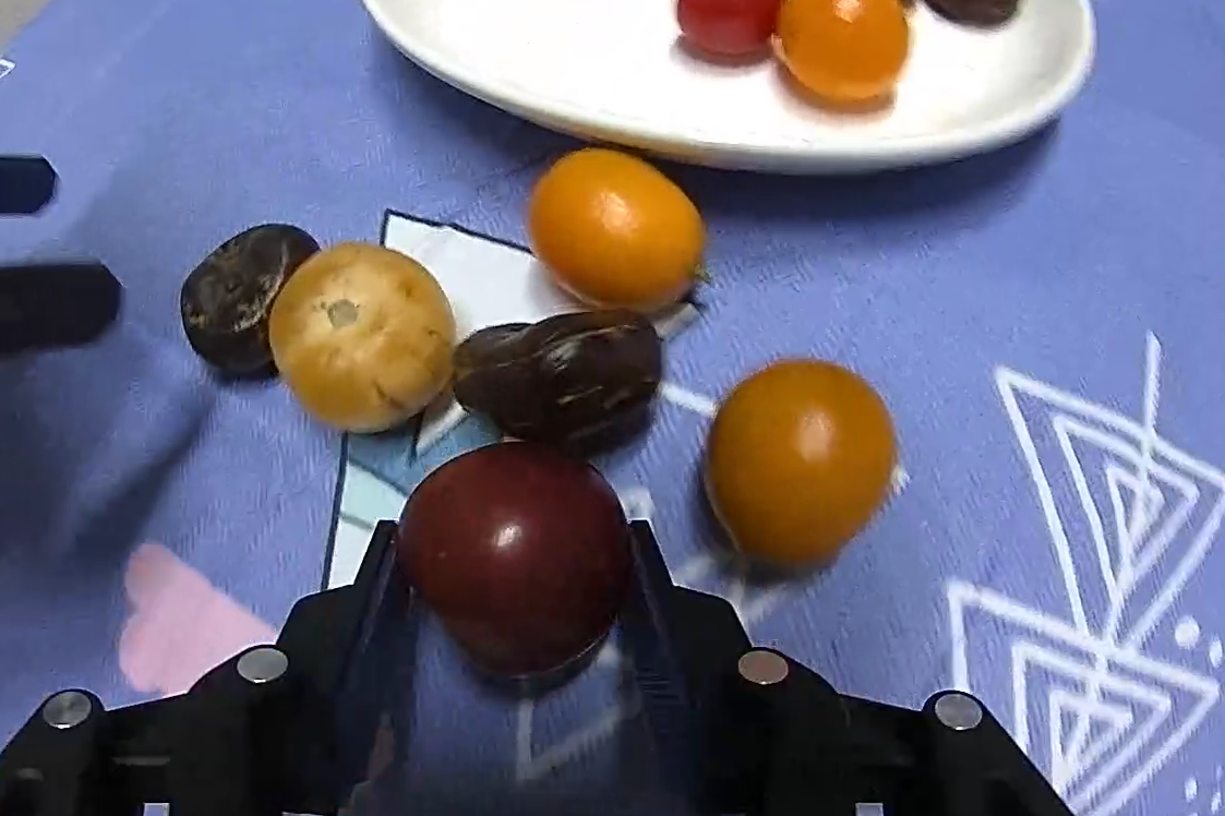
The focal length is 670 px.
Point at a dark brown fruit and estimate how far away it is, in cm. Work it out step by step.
Position in the image: (575, 382)
Edge pixels: (454, 379), (659, 379)
Size in pixels = 659 - 454 = 205 px
Real size ≈ 3.8 cm
Depth = focal length × real size / size in pixels = 670 × 3.8 / 205 = 12.4 cm
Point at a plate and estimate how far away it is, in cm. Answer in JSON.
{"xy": [587, 57], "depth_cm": 18.6}
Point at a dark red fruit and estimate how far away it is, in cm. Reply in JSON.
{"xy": [727, 13], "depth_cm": 15.6}
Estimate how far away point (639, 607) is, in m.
0.10
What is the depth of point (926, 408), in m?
0.13
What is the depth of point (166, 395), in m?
0.17
